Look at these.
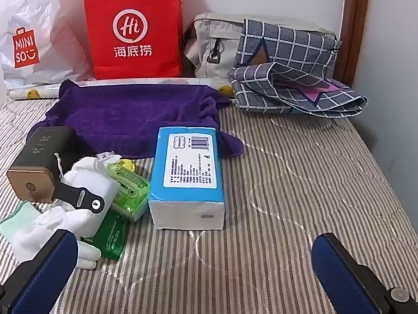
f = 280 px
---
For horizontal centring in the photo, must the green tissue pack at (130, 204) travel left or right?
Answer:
Right
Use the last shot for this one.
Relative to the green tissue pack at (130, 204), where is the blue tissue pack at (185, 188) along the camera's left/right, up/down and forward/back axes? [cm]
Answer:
7.0 cm to the right, 2.3 cm up, 1.1 cm back
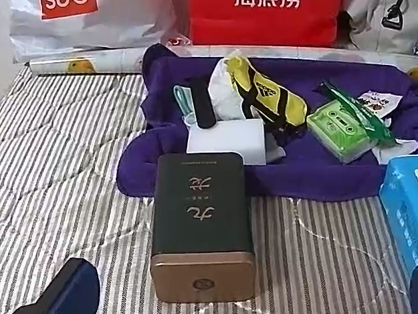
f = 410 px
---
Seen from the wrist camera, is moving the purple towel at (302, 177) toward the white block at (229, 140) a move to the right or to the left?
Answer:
Left
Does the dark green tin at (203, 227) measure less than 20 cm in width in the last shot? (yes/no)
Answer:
Yes
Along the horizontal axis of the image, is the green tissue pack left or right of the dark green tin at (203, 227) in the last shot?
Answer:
Right
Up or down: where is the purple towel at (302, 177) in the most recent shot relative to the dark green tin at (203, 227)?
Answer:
Up
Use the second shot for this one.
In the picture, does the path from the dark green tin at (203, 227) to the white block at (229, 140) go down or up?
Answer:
Up
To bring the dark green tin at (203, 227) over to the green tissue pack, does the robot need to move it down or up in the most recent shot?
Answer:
Up
